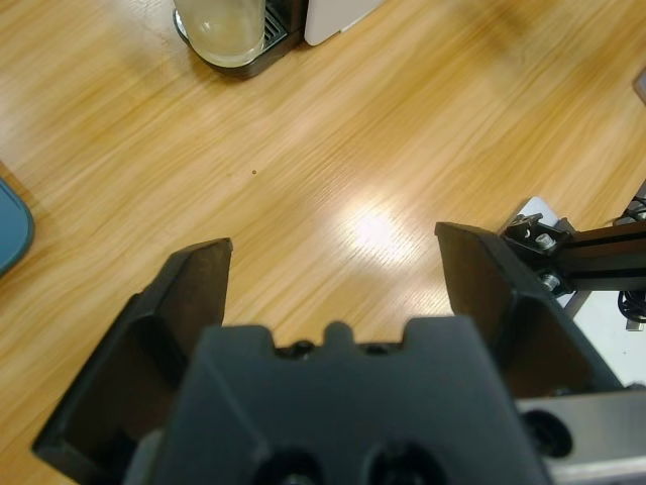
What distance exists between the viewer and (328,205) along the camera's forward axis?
291 mm

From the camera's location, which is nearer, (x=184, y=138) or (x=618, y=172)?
(x=184, y=138)

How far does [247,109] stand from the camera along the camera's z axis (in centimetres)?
28.2

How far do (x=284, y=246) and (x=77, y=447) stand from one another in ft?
0.763

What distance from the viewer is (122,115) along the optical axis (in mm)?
259

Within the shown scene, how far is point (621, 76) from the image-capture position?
0.387 m

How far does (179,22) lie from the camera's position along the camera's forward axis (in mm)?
254

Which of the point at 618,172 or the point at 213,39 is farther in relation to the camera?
the point at 618,172

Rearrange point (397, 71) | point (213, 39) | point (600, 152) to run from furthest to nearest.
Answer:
point (600, 152) → point (397, 71) → point (213, 39)

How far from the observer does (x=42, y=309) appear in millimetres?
236

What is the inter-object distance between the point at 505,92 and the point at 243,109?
29.5cm

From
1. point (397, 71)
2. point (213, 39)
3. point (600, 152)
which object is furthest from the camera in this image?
point (600, 152)

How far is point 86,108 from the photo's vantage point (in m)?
0.253

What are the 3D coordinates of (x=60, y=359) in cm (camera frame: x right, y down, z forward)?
(-21.6, 7.8, 23.6)

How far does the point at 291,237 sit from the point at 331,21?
0.685 feet

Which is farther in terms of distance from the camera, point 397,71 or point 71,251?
point 397,71

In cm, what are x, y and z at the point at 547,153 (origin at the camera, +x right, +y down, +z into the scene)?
(25.5, -12.8, 34.9)

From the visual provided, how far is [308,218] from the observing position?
286mm

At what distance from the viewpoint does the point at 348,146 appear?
0.300 meters

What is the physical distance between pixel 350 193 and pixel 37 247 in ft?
0.886

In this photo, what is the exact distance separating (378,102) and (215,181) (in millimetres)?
183

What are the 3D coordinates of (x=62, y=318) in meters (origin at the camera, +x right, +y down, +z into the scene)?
(-0.216, 0.046, 0.238)

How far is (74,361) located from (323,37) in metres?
0.364
